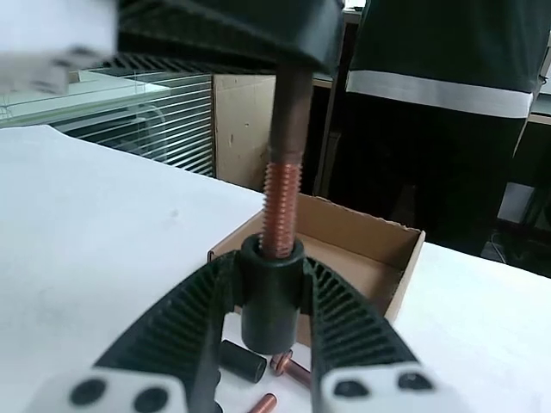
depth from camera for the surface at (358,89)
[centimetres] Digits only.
85.6

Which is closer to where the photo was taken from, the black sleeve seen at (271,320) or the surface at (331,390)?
surface at (331,390)

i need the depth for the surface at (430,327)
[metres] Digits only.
0.342

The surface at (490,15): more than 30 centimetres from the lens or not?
yep

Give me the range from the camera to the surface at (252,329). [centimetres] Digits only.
13.4

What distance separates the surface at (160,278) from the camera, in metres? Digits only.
0.364

